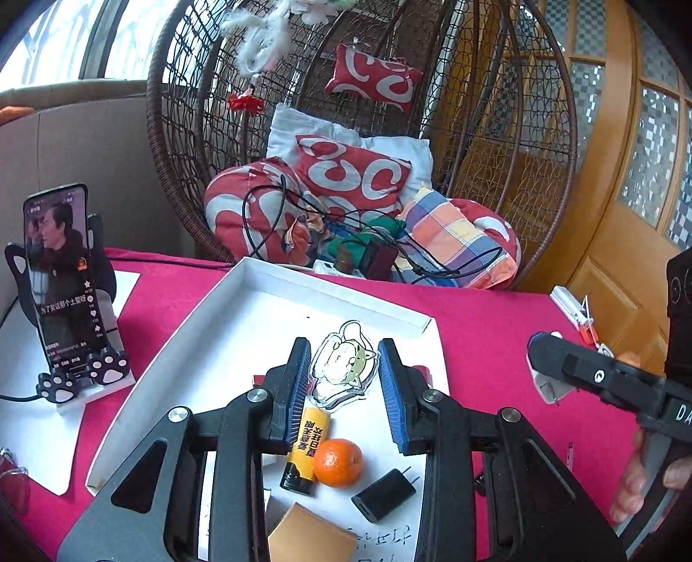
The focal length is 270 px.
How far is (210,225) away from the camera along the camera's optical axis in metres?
0.370

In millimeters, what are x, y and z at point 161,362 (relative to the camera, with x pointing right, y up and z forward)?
(-147, -65, 173)

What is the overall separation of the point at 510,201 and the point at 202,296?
0.815 m

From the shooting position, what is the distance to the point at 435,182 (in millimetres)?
874

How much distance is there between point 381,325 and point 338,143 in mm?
616

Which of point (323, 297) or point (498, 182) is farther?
point (498, 182)

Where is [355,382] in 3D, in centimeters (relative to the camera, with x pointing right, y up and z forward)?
(0.6, -4.2, 10.6)

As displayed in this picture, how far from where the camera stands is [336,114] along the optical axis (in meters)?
0.821

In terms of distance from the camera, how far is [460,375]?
11.84 inches

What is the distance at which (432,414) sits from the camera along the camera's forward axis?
0.237ft

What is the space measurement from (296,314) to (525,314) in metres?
0.472

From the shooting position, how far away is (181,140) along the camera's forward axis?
35.2cm

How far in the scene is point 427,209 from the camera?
0.674 meters

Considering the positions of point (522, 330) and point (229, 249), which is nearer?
point (229, 249)

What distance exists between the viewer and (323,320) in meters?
0.318

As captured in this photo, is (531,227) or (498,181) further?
(498,181)

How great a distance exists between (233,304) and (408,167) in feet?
2.416
